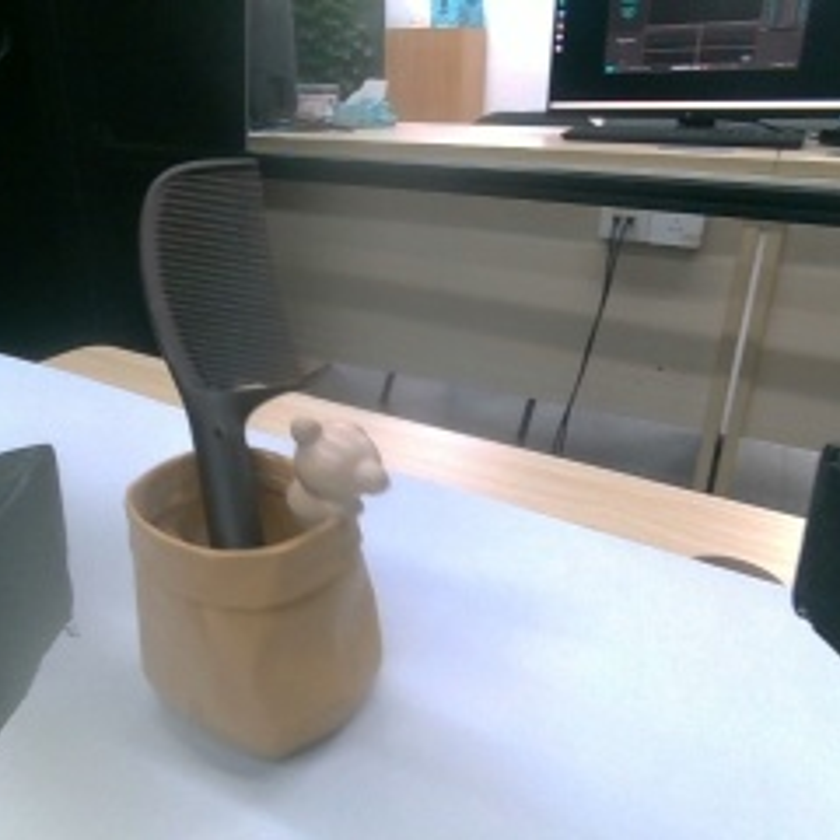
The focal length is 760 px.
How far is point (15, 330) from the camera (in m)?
1.470
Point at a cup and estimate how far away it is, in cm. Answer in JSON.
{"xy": [257, 603], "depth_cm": 22.3}
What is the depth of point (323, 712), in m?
0.243
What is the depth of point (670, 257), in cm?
134.2
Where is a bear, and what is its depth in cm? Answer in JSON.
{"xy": [334, 460], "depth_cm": 23.1}
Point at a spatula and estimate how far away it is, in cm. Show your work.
Pixel: (211, 316)
Edges: (168, 368), (289, 334)
Size in pixels = sqrt((289 - 168)^2 + (368 - 334)^2) = 126 px
Real size ≈ 4.9 cm
Depth = focal length * real size / size in pixels = 760 * 4.9 / 126 = 29.6 cm
